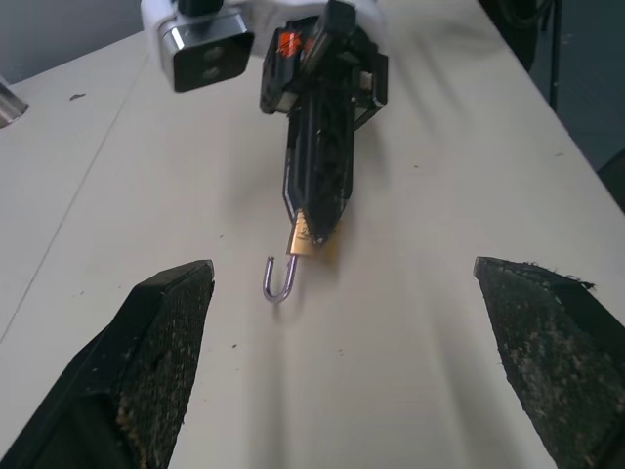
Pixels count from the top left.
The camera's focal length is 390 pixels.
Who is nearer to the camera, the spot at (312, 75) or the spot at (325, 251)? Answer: It looks like the spot at (312, 75) is nearer.
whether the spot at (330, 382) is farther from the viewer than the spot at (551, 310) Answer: yep
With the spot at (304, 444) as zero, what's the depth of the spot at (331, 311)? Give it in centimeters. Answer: 3.1 centimeters.
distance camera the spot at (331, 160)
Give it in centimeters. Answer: Depth: 17.2 centimeters.
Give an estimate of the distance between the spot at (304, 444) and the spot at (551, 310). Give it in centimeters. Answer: The distance is about 12.4 centimeters.
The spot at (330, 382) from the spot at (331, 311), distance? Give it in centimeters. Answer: roughly 3.4 centimeters
